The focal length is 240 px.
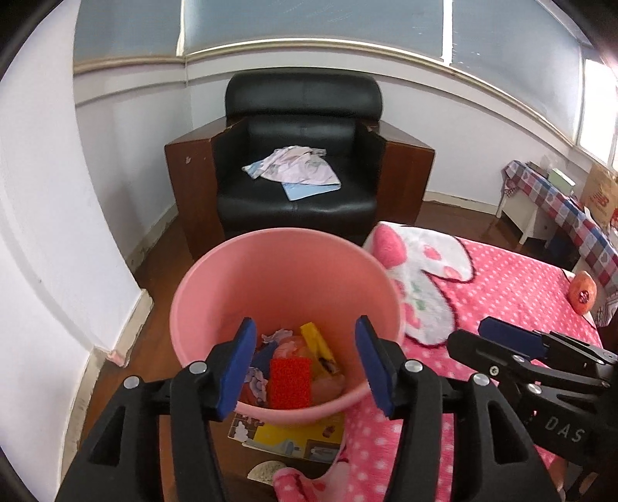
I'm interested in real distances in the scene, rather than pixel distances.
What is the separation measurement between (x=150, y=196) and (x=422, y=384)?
4.441 ft

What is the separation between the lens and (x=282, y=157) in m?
0.86

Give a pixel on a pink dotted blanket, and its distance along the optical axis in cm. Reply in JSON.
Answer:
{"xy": [502, 278], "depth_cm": 28.8}

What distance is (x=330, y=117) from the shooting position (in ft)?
3.39

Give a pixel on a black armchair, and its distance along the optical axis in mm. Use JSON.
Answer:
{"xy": [303, 95], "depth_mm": 972}

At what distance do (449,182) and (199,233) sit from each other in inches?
64.21

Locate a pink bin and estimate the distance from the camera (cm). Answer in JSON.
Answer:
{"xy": [247, 282], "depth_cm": 31.1}

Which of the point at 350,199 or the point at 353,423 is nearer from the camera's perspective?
the point at 353,423

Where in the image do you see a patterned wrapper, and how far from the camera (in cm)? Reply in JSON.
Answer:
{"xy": [258, 380], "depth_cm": 32.4}

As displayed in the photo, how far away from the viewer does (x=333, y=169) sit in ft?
3.01

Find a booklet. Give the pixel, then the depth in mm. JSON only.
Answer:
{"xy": [286, 440], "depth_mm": 296}

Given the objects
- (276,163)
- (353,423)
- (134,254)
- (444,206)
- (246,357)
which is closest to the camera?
(246,357)

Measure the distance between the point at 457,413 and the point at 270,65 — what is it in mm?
1471

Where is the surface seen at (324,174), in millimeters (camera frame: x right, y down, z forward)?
(60, -313, 810)

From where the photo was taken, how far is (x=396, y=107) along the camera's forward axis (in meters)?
1.14

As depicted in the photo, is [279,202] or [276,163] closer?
[279,202]

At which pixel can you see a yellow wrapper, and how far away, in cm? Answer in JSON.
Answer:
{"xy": [318, 342], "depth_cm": 35.0}

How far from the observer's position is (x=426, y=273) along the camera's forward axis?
0.29 meters

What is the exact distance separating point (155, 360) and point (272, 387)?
0.60 metres

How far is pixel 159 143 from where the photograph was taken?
988mm

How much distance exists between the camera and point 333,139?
104.1cm

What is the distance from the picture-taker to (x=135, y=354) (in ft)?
2.06

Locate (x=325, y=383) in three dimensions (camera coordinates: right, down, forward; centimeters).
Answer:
(2.5, 17.1, 30.3)
